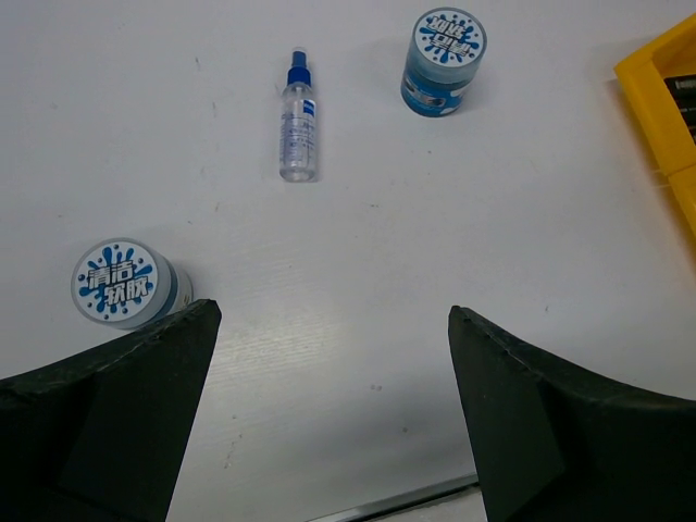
To grasp the bottle seen at x=298, y=131, what opening width is needed? Give it in mm. Answer in a sentence.
Answer:
I'd put it at 29 mm.
